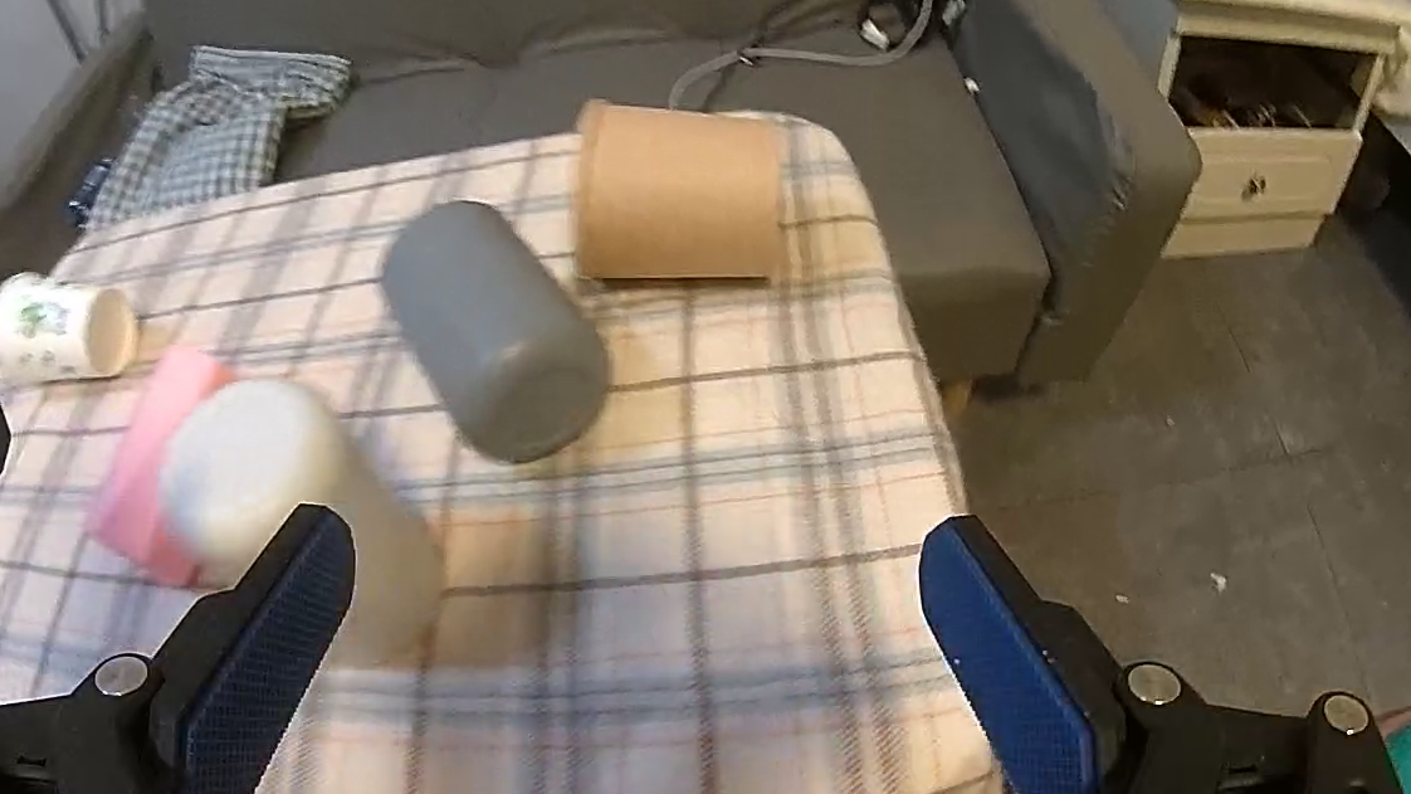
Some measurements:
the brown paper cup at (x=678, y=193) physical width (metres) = 0.087
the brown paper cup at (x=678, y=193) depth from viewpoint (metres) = 0.327
